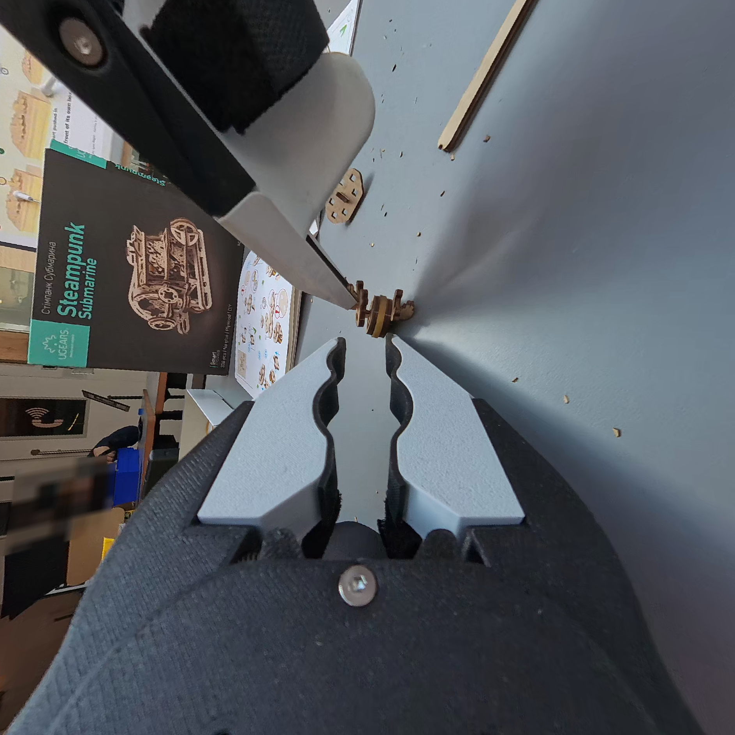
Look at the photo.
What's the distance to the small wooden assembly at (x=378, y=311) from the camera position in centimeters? 14.2
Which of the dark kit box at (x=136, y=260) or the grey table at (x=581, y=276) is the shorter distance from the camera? grey table
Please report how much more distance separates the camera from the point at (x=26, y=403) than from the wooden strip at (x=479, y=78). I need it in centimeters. 335.7
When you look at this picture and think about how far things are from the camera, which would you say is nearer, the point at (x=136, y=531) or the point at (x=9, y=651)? point at (x=136, y=531)
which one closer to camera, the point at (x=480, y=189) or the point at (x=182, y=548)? point at (x=182, y=548)
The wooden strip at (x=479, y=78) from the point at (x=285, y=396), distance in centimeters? 14.4
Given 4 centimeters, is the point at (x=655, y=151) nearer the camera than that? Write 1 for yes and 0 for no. 0
